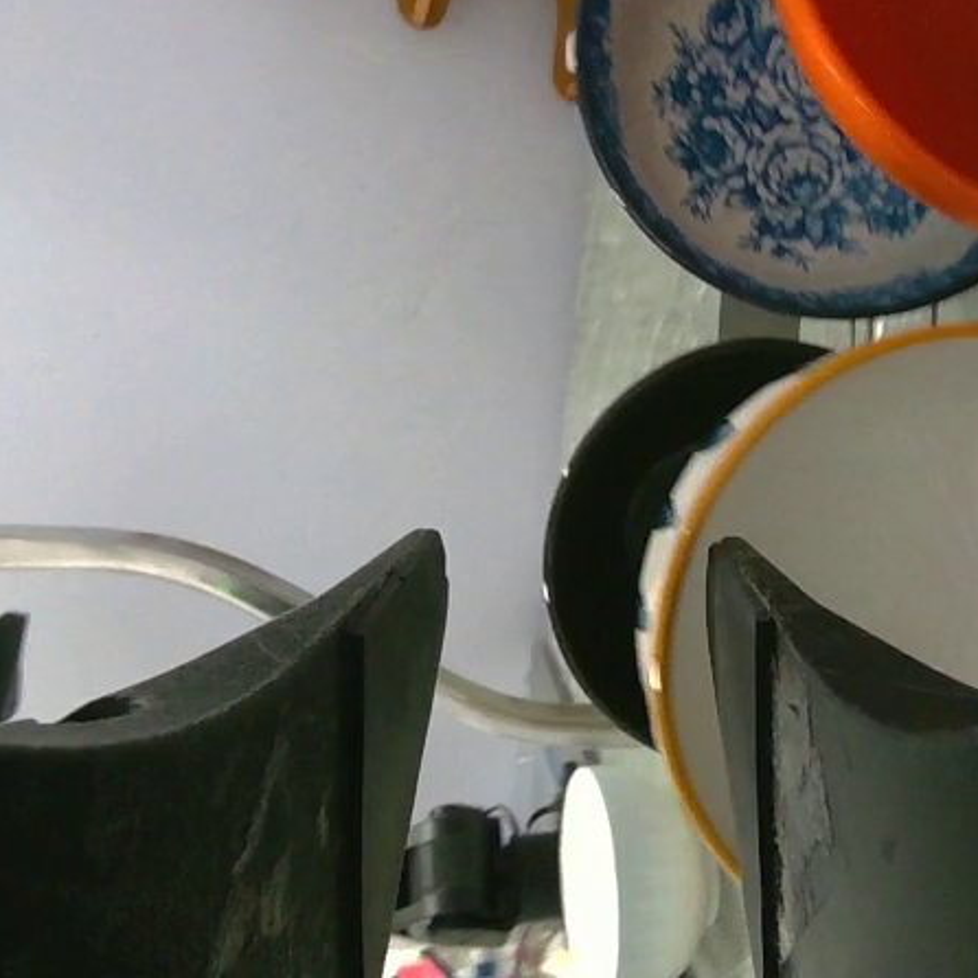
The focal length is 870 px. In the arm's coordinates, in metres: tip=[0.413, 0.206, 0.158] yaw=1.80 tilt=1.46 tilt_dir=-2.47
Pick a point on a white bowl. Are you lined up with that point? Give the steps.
White bowl: pixel (939, 479)
Spot straight below the gripper: (870, 552)
Error right in the image ≈ 0.007 m
Error up in the image ≈ 0.014 m
Image right, in the arm's axes = (cos(yaw), sin(yaw)) = (cos(1.80), sin(1.80)) = (-0.227, 0.974)
Image up, in the arm's axes = (-sin(yaw), cos(yaw)) = (-0.974, -0.227)
Move = error right × image right + error up × image up = 0.007 × (-0.227, 0.974) + 0.014 × (-0.974, -0.227) = (-0.015, 0.004) m
Target = tip + move = (0.413, 0.206) + (-0.015, 0.004) = (0.398, 0.210) m
Distance to move = √((-0.015)² + 0.004²) = 0.016 m
Lined up (within 0.02 m)? 0.016 < 0.02, so yes
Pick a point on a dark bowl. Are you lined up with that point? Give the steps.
Dark bowl: pixel (632, 452)
Spot straight below the gripper: (870, 552)
Error right in the image ≈ -0.060 m
Error up in the image ≈ 0.032 m
Image right, in the arm's axes = (cos(yaw), sin(yaw)) = (cos(1.80), sin(1.80)) = (-0.227, 0.974)
Image up, in the arm's axes = (-sin(yaw), cos(yaw)) = (-0.974, -0.227)
Move = error right × image right + error up × image up = -0.060 × (-0.227, 0.974) + 0.032 × (-0.974, -0.227) = (-0.018, -0.066) m
Target = tip + move = (0.413, 0.206) + (-0.018, -0.066) = (0.395, 0.140) m
Distance to move = √((-0.018)² + (-0.066)²) = 0.068 m
Lined up (within 0.02 m)? 0.068 ≥ 0.02, so no
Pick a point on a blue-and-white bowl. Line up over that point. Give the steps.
Blue-and-white bowl: pixel (720, 150)
Spot straight below the gripper: (870, 552)
Error right in the image ≈ -0.050 m
Error up in the image ≈ 0.115 m
Image right, in the arm's axes = (cos(yaw), sin(yaw)) = (cos(1.80), sin(1.80)) = (-0.227, 0.974)
Image up, in the arm's axes = (-sin(yaw), cos(yaw)) = (-0.974, -0.227)
Move = error right × image right + error up × image up = -0.050 × (-0.227, 0.974) + 0.115 × (-0.974, -0.227) = (-0.101, -0.075) m
Target = tip + move = (0.413, 0.206) + (-0.101, -0.075) = (0.312, 0.131) m
Distance to move = √((-0.101)² + (-0.075)²) = 0.126 m
Lined up before the move (within 0.02 m)? 0.126 ≥ 0.02, so no
